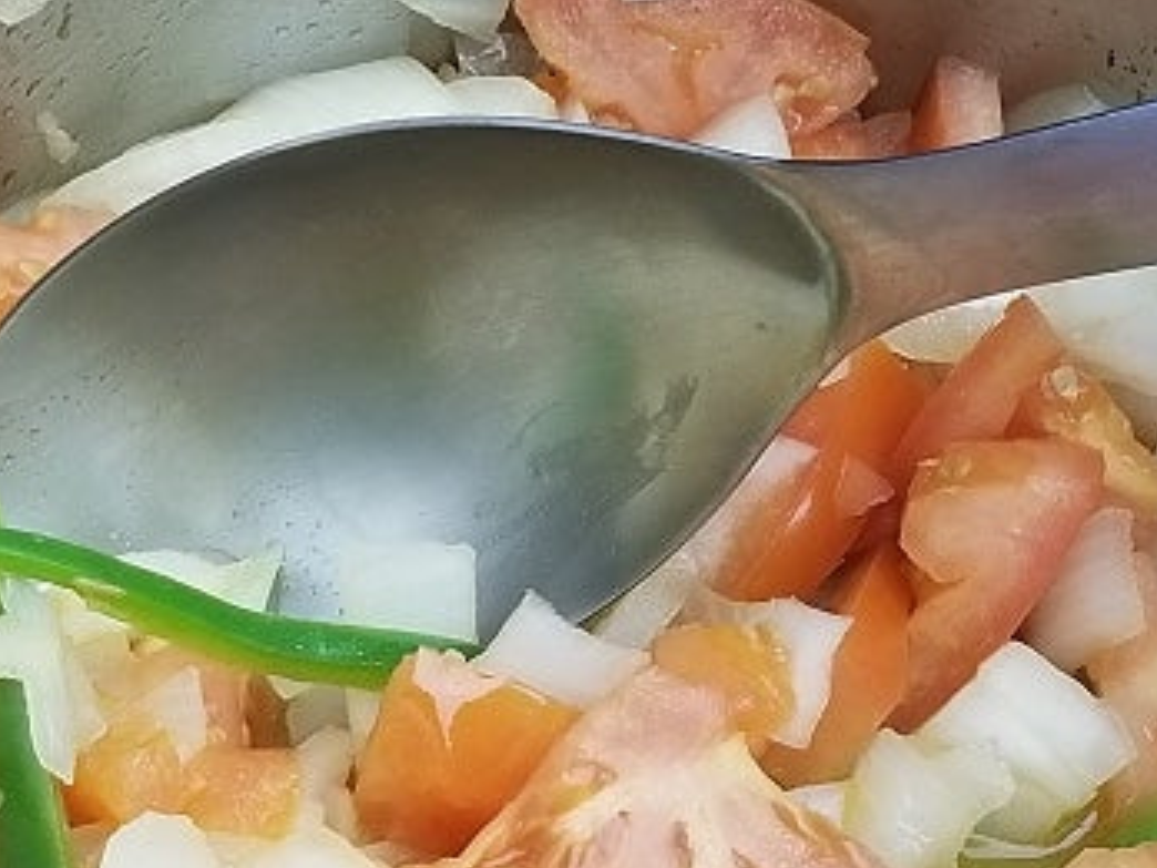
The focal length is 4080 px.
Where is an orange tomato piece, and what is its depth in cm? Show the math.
Position in the image: (450, 753)
Opposite edges: (364, 826), (523, 686)
Size in the image = sqrt((523 - 364)**2 + (826 - 686)**2) = 212 px
True size ~ 2.0 cm
Depth = focal length * true size / size in the image = 4080 * 2.0 / 212 = 38.5 cm
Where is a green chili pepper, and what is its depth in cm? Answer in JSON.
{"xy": [197, 613], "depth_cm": 37.7}
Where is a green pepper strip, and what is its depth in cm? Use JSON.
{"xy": [8, 720], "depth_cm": 37.2}
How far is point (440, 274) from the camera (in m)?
0.396
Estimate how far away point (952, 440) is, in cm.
40.9
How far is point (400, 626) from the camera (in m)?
0.396
